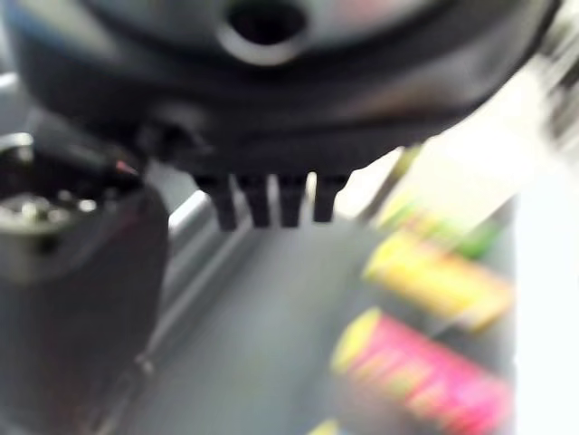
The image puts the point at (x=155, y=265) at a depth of 8.1 cm.
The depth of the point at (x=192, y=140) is 5.9 cm.
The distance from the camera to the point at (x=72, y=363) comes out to 6.9 cm.
